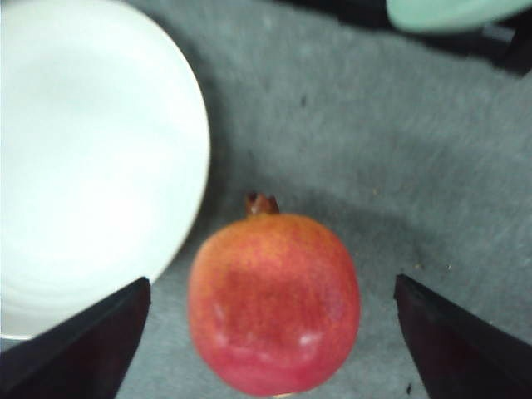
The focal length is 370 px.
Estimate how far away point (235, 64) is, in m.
0.227
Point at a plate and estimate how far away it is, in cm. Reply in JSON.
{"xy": [105, 150], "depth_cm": 23.0}
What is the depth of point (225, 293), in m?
0.139
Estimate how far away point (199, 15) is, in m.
0.235
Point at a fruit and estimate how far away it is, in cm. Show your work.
Position in the image: (274, 301)
Opposite edges: (206, 240), (340, 364)
Size in the image = √((340 - 206)² + (364 - 240)²) = 183 px
Real size ≈ 7.3 cm
Depth = focal length × real size / size in the image = 370 × 7.3 / 183 = 14.8 cm
